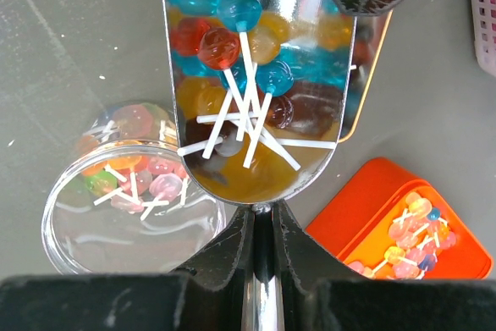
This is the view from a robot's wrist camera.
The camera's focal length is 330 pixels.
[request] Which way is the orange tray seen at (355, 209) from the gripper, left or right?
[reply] Right
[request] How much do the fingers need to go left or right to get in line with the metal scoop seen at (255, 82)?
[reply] 0.2 centimeters left
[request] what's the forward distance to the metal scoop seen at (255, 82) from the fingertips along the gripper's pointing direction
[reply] About 2.7 centimeters
